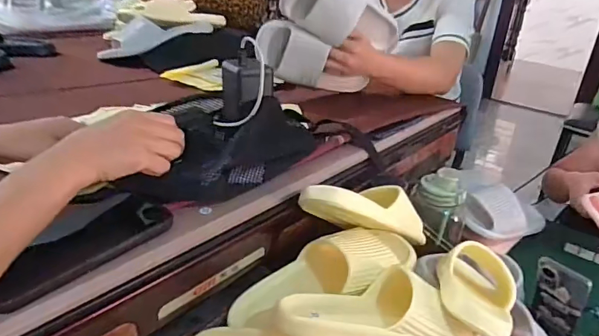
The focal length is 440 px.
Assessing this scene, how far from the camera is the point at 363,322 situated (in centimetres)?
46.5

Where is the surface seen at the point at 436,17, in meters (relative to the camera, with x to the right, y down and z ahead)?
(0.368, -0.404, 1.156)

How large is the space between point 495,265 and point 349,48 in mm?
521

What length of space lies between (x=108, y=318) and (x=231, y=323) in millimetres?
145

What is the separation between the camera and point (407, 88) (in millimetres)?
999

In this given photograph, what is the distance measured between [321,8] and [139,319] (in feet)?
2.00

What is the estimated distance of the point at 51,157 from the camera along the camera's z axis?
1.397ft

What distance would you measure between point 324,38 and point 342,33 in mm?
39

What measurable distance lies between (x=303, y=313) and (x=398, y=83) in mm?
667

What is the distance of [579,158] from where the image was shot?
44.71 inches

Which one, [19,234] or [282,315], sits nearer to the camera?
[19,234]

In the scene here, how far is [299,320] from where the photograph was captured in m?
0.43

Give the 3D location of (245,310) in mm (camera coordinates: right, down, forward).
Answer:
(-62, 169, 519)

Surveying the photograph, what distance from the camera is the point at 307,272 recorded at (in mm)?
556

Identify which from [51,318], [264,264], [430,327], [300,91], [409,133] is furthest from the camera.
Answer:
[300,91]

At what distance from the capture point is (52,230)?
442 millimetres

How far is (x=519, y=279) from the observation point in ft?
2.09

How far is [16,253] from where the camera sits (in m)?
0.38

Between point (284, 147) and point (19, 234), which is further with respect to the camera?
point (284, 147)

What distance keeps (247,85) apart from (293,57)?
0.29 metres

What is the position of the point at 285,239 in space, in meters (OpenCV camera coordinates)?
(-0.017, 0.096, 0.588)

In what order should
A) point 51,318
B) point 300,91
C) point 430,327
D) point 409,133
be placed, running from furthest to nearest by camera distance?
1. point 300,91
2. point 409,133
3. point 430,327
4. point 51,318

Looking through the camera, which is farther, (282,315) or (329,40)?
(329,40)
